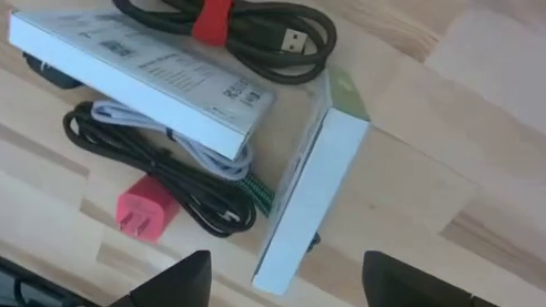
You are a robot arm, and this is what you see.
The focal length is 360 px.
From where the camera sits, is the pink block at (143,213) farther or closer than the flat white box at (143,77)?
farther
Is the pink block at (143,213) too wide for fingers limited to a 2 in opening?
nope
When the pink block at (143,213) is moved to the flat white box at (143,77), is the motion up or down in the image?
up
